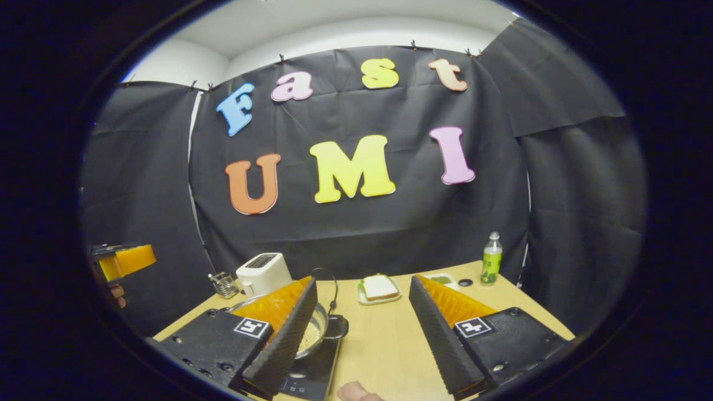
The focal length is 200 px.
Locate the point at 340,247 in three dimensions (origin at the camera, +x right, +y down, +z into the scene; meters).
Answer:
(-0.073, 0.247, 0.857)

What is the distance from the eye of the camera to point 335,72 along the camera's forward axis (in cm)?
84.9

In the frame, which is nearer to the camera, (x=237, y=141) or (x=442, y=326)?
(x=442, y=326)

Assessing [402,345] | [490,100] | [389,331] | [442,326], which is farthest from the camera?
[490,100]

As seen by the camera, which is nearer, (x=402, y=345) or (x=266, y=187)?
(x=402, y=345)

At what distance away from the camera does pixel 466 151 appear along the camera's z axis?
78.5cm

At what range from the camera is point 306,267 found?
85.9 cm

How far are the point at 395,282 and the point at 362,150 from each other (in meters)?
0.65

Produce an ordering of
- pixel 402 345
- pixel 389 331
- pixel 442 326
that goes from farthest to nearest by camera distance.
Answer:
pixel 389 331, pixel 402 345, pixel 442 326

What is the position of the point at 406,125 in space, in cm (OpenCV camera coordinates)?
(23.3, -40.4, 82.7)

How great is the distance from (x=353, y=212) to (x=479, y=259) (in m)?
0.71

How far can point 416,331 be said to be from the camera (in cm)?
37.4

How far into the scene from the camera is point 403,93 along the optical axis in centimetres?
82.1

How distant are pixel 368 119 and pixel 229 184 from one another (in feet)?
2.55

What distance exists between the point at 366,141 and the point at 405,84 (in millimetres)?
440

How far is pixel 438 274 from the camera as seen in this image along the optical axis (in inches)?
25.20

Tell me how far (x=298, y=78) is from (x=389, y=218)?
1007 millimetres

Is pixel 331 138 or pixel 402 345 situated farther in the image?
pixel 331 138

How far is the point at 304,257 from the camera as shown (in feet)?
2.81

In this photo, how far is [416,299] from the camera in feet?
0.40

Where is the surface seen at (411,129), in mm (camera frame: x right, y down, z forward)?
(258, -383, 824)

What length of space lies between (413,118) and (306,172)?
59.0 centimetres

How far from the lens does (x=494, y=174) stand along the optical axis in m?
0.77
